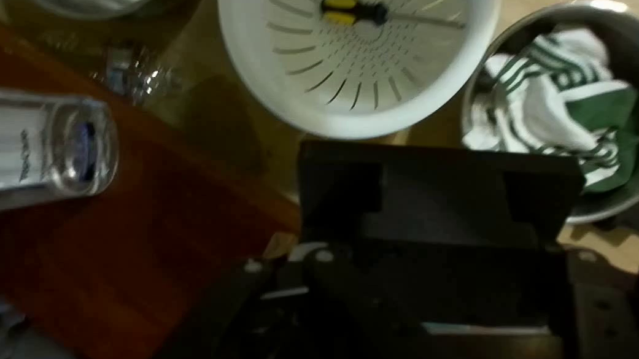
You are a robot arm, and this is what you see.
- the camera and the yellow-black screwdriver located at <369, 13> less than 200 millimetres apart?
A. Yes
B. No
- B.
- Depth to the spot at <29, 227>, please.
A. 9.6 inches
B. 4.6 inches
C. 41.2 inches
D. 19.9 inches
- D.
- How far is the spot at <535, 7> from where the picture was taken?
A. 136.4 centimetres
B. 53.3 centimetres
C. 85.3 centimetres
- B.
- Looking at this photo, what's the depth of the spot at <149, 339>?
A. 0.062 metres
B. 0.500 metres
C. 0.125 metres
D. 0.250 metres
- B.
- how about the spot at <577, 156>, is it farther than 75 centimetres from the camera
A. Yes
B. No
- B.
